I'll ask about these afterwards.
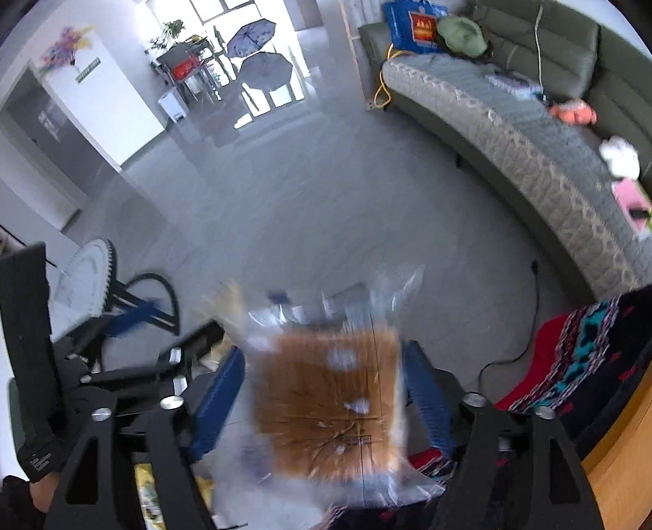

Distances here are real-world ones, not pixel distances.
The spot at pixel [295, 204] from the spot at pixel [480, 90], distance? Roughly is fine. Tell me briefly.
Close to 3 feet.

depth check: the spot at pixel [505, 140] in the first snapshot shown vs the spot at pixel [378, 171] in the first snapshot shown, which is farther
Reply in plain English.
The spot at pixel [378, 171] in the first snapshot shown, by depth.

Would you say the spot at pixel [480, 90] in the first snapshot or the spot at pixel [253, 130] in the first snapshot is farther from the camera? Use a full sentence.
The more distant is the spot at pixel [253, 130] in the first snapshot.

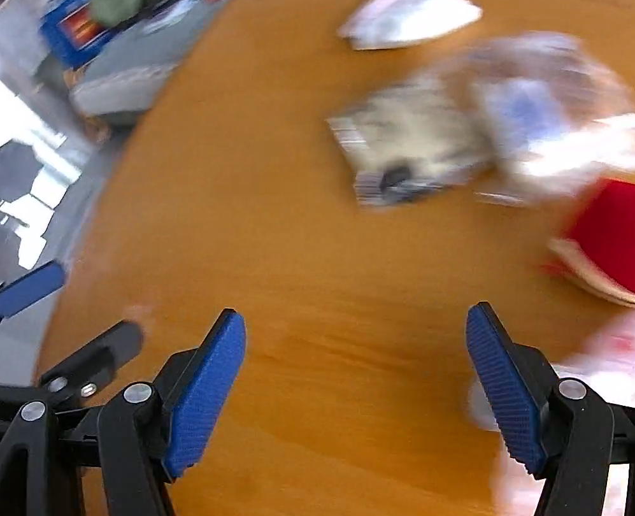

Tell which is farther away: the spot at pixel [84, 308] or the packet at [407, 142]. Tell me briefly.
The farther one is the spot at pixel [84, 308].

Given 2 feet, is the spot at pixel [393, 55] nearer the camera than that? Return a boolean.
true

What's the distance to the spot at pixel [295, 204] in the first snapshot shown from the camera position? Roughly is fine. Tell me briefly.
It's 4 feet away.

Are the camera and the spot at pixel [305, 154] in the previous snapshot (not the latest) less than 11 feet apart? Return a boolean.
true

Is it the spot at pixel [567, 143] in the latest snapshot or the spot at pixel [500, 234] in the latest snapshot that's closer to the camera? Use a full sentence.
The spot at pixel [567, 143] in the latest snapshot sits closer.

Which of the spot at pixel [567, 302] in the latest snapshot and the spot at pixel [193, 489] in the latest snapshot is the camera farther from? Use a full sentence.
The spot at pixel [193, 489] in the latest snapshot is further.

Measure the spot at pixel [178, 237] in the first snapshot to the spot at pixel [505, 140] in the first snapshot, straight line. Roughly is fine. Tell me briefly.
Best guess: 5 feet.

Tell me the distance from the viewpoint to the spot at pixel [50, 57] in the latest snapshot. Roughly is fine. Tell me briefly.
Looks like 4 feet.

